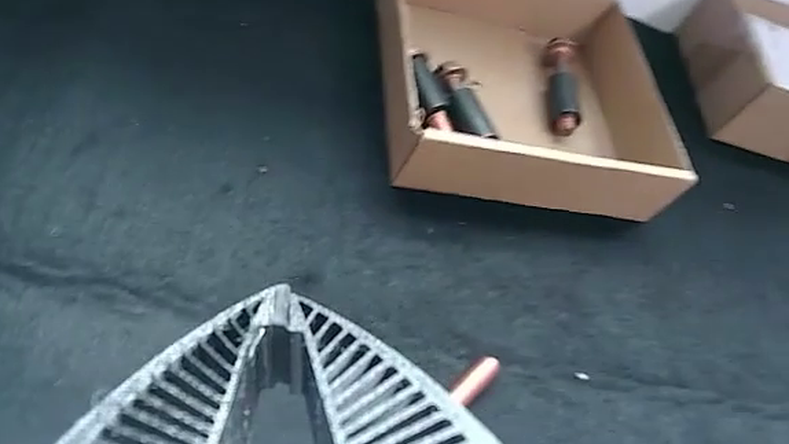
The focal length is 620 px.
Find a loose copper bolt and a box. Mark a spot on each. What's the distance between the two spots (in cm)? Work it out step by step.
Loose copper bolt: pixel (473, 377), depth ≈ 23.7 cm
Box: pixel (529, 180), depth ≈ 29.7 cm
Difference across the image ≈ 8.7 cm
Depth difference = 29.7 − 23.7 = 6.0 cm
Total distance = √(difference across the image² + depth difference²) = √(8.7² + 6.0²) = 10.6 cm
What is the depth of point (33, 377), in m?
0.196
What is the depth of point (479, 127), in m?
0.316
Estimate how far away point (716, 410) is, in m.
0.278
